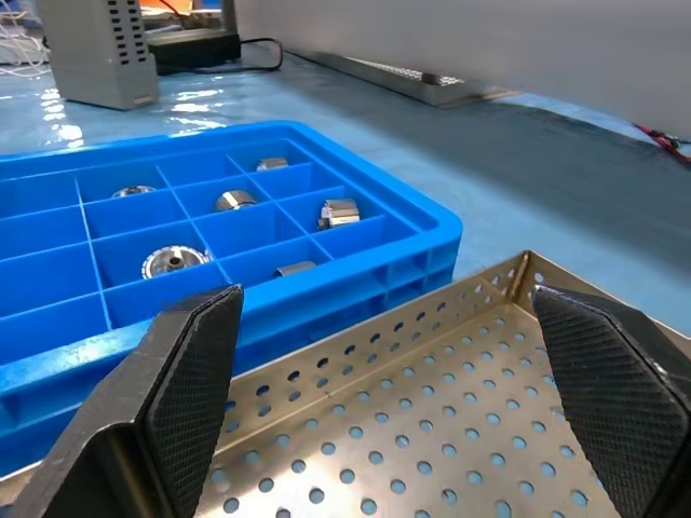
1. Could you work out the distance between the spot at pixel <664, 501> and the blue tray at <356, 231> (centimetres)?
21.0
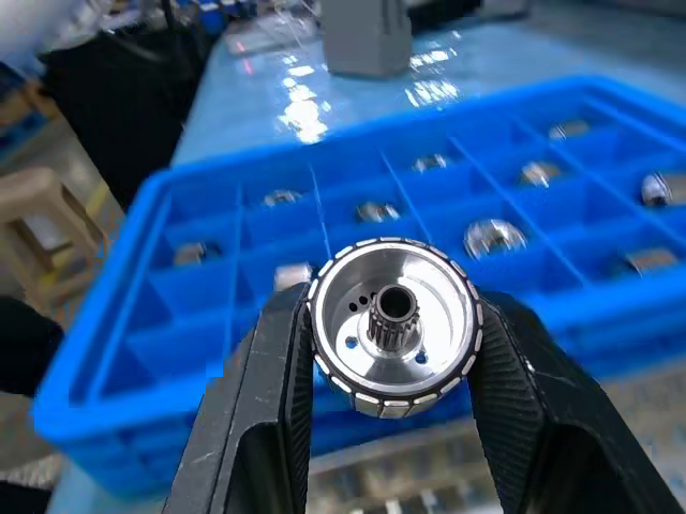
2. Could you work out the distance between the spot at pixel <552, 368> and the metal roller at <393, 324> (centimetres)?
2.7
